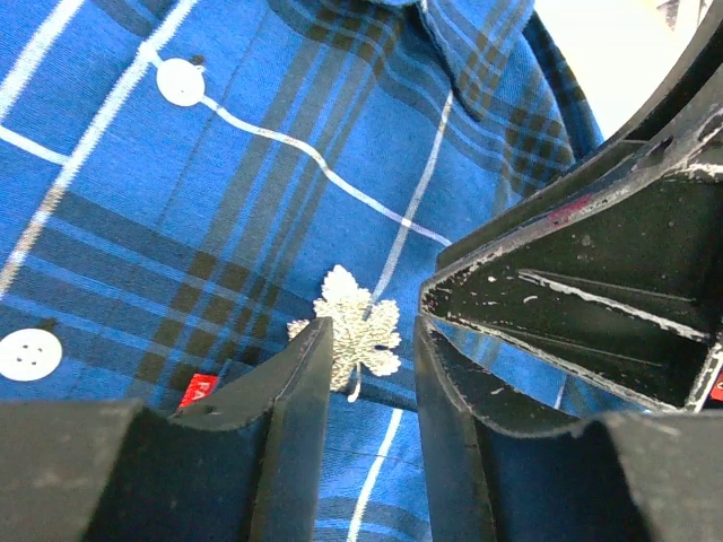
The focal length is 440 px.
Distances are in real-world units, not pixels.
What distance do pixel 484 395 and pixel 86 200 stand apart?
107 millimetres

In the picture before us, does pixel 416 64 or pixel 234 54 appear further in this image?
pixel 416 64

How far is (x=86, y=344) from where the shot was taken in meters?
0.112

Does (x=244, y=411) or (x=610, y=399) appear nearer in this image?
(x=244, y=411)

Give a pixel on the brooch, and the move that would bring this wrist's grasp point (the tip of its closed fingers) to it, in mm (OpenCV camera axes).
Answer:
(356, 328), offset (-5, 1, 6)

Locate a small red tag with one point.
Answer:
[199,391]

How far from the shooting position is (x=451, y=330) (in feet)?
0.574

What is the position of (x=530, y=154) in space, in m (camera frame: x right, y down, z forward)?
(0.077, -0.056, 0.207)

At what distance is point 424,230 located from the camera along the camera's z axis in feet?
0.577

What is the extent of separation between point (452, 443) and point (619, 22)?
0.326m

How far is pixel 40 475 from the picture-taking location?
0.032m

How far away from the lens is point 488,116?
203 mm

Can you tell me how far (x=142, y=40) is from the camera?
123 mm

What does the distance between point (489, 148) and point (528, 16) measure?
0.197ft

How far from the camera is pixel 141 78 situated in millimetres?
121

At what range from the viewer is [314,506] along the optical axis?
0.104 meters

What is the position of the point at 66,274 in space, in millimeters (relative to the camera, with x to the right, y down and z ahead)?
(-76, 1, 110)

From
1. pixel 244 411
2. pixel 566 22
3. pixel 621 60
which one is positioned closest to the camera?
pixel 244 411

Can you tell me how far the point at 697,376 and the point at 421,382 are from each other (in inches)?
2.63
